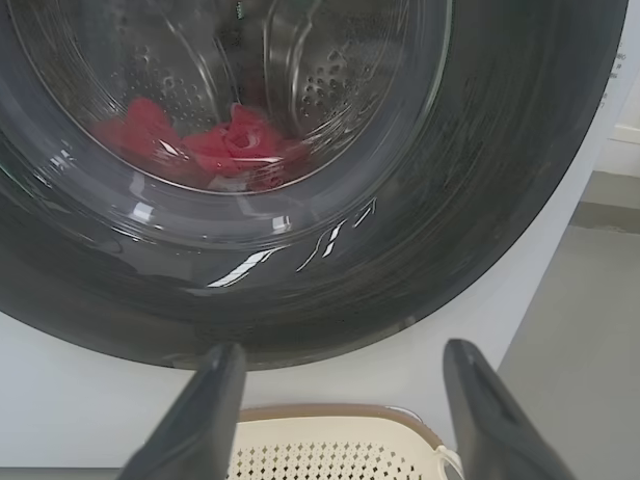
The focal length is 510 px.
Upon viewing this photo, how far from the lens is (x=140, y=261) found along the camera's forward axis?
1.257 ft

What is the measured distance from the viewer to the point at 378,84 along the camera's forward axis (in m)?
0.388

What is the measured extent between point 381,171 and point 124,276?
20.8 cm

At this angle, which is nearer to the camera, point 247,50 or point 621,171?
point 247,50

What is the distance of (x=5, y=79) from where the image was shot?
1.151 ft

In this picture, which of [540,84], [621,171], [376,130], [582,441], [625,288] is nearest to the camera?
[540,84]

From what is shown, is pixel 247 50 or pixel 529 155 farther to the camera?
pixel 247 50

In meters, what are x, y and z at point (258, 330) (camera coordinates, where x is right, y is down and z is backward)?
(-0.049, 0.073, -0.399)

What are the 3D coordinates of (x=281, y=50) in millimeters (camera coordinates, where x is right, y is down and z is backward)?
(-31, -151, -417)

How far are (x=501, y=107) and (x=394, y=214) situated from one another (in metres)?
0.102

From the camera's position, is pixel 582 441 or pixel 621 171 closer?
pixel 582 441

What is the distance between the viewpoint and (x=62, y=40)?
39.4 cm

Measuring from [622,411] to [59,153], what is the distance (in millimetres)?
817

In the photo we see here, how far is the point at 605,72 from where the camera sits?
307 millimetres

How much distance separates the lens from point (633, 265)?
44.48 inches

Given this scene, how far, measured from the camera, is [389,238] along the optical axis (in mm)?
374

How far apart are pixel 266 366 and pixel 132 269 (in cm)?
13.3

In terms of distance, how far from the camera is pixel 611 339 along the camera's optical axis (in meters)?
0.888

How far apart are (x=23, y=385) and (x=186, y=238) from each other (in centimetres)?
22.5

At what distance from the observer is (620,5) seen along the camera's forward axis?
11.29 inches

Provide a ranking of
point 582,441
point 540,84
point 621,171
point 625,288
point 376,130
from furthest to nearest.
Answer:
point 621,171
point 625,288
point 582,441
point 376,130
point 540,84

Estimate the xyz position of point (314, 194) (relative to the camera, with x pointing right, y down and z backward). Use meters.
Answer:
(-0.004, -0.036, -0.421)

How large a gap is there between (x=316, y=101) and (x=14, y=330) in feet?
1.051
